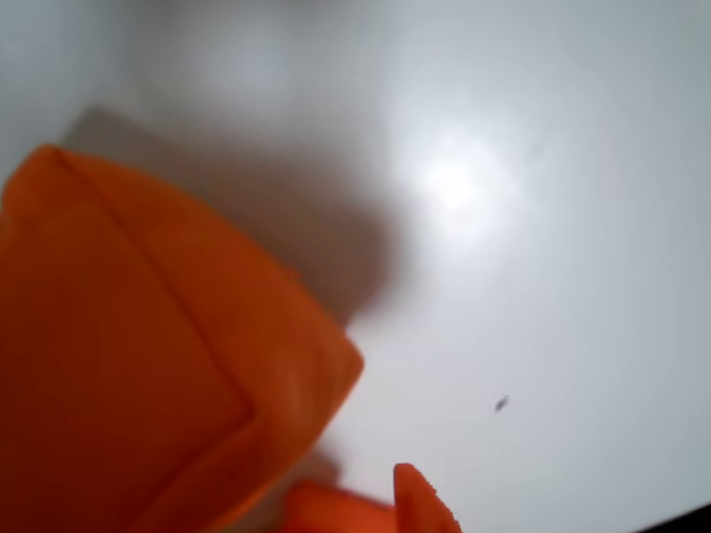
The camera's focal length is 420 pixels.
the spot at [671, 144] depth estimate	9.2 centimeters
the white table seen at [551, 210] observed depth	10.2 centimeters
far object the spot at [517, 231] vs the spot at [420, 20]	the spot at [517, 231]
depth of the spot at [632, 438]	14.1 centimeters
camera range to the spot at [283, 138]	9.6 centimeters
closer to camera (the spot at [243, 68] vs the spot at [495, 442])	the spot at [243, 68]
